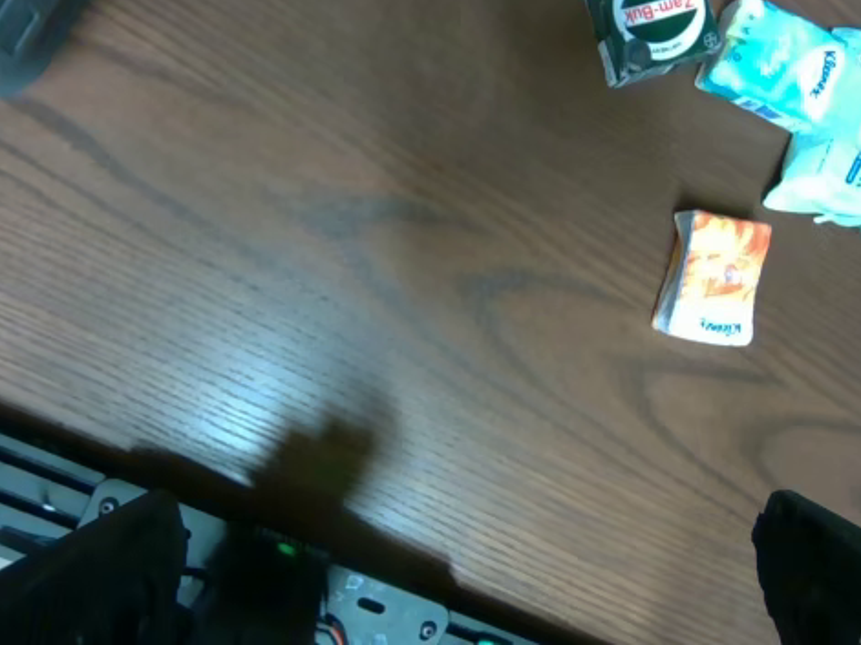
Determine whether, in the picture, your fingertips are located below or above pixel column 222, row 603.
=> Above.
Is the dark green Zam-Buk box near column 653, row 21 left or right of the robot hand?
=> Right.
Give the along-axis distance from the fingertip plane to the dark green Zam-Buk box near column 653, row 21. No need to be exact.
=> 30 cm.
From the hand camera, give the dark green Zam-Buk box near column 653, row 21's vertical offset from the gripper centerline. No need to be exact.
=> Up 8 cm.
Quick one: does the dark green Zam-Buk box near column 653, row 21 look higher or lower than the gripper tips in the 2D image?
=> Higher.
